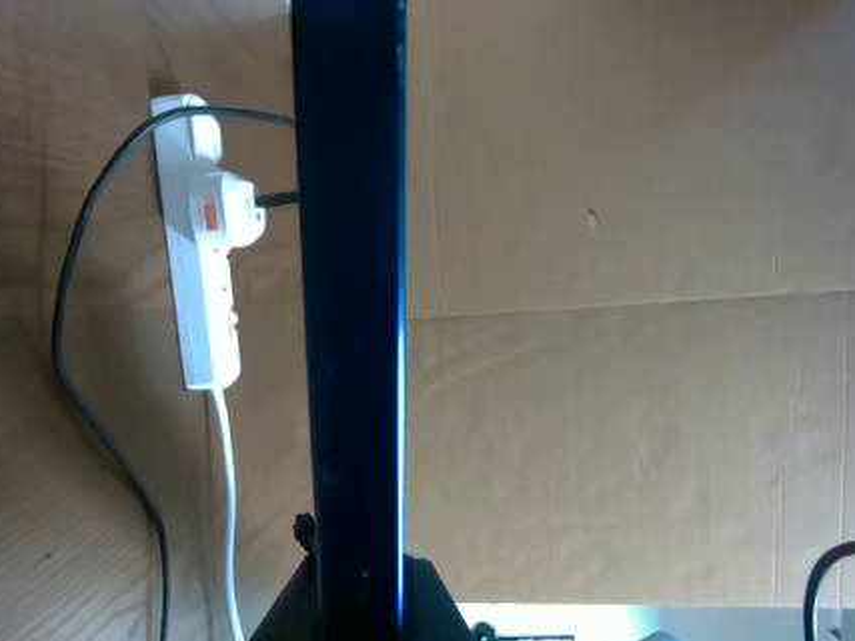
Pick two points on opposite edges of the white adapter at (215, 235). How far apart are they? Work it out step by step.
Real size ~ 19.0 cm
Edge pixels: (201, 117), (234, 379)
Size in the image = sqrt((234 - 201)**2 + (379 - 117)**2) = 264 px
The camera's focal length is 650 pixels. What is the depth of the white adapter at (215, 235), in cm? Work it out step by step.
Depth = focal length * real size / size in the image = 650 * 19.0 / 264 = 46.8 cm
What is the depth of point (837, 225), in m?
0.782
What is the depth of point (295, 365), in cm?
78.4
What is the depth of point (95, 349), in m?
0.363
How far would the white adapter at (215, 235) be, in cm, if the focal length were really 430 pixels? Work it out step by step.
Depth = focal length * real size / size in the image = 430 * 19.0 / 264 = 30.9 cm
